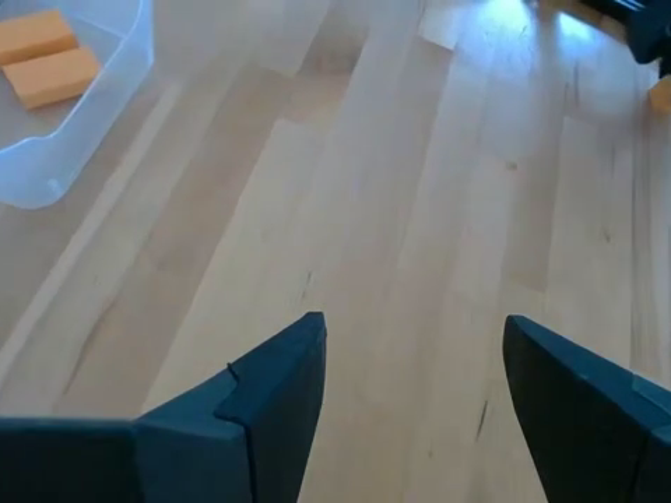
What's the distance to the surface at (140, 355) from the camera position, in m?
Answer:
0.316 meters.
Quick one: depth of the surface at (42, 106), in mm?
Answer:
376 millimeters.
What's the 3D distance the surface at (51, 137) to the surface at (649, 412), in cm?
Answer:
33.7 centimeters.
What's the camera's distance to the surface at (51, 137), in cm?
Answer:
29.7 centimeters.
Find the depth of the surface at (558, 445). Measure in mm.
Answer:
76 millimeters.
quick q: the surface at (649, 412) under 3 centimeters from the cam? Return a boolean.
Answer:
False
